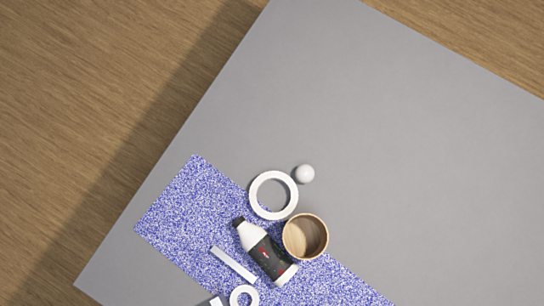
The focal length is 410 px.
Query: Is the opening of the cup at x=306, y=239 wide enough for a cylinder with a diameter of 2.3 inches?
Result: yes
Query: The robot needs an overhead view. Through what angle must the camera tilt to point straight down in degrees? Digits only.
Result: 12
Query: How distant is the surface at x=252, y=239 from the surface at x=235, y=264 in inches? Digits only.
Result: 2.9
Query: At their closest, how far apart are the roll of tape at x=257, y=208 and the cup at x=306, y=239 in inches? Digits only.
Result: 0.4
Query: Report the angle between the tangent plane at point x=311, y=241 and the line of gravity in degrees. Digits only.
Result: 90
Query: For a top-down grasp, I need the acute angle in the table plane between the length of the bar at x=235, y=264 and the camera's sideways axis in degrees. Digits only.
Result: 37
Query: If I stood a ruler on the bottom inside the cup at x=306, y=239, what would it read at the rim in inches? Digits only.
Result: 3.9
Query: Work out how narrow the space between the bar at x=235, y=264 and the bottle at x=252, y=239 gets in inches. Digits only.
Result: 0.8
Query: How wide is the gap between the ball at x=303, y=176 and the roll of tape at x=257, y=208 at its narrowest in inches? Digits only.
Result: 0.4
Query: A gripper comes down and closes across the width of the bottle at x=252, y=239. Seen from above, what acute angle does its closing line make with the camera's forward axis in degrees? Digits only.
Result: 47
